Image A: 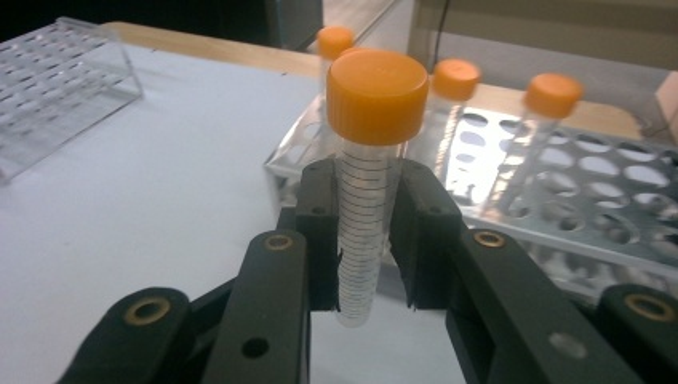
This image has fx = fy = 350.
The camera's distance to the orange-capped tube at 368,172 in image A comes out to 2.8 inches.
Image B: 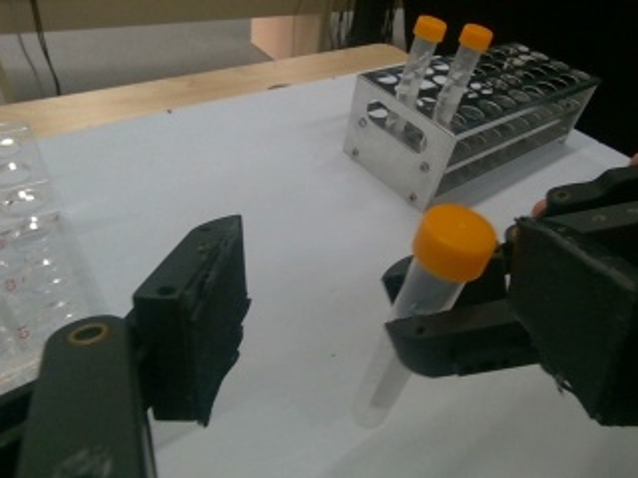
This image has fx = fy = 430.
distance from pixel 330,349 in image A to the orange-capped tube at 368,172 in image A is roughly 6.2 inches
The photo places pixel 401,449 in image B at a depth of 8.3 inches.
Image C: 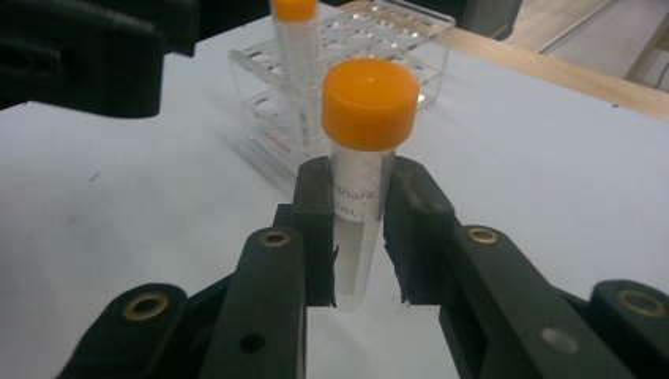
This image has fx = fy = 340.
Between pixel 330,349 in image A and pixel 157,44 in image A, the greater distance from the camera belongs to pixel 157,44 in image A.
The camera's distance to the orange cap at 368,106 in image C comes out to 2.3 inches.
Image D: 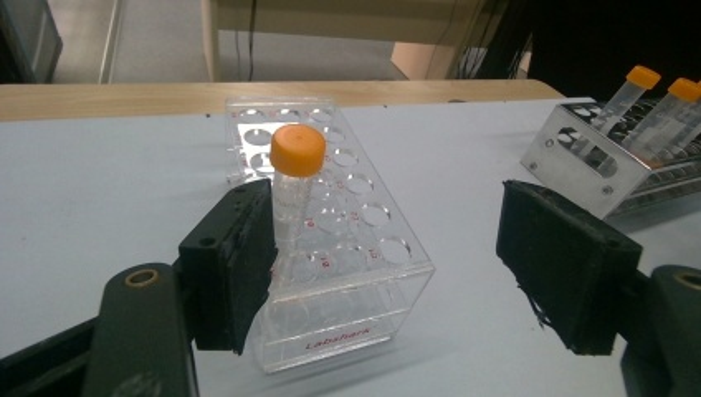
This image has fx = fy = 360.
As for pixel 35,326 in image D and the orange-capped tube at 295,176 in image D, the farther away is pixel 35,326 in image D.
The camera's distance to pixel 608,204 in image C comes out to 9.1 inches.
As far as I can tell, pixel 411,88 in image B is 12.9 inches from the camera.
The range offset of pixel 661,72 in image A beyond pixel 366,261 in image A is 70.0 inches.
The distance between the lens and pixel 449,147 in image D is 15.3 inches.
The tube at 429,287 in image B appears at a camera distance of 4.8 inches.
